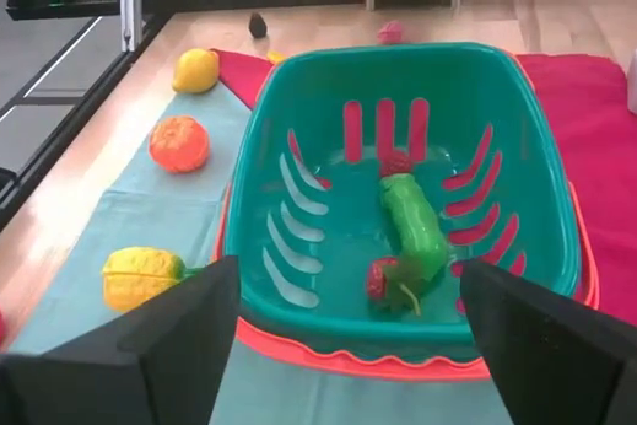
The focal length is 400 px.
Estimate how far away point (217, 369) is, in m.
0.099
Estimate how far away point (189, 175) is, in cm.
36.4
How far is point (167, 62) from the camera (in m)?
0.508
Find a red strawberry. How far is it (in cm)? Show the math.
Pixel: (377, 283)
Edges: (371, 298), (386, 256)
Span in pixels = √((386 - 371)² + (298 - 256)²) = 45 px
True span ≈ 3.1 cm
Depth = focal length · true span / span in pixels = 400 · 3.1 / 45 = 27.6 cm
